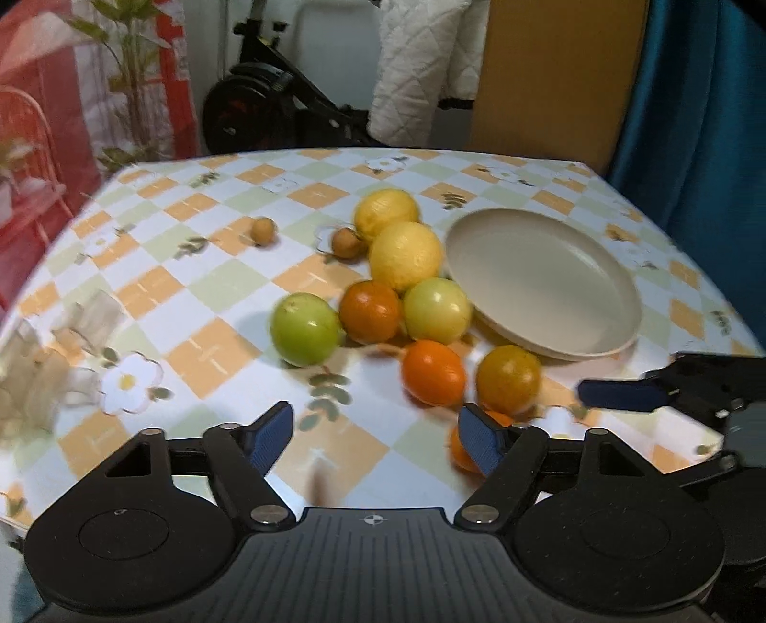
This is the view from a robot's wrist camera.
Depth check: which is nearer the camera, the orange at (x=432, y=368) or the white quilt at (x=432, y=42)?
I'd say the orange.

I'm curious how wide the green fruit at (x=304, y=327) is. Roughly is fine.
Around 43 mm, I'd say.

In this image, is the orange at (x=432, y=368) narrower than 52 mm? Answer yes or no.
Yes

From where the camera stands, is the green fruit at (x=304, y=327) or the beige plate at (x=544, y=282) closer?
It looks like the green fruit is nearer.

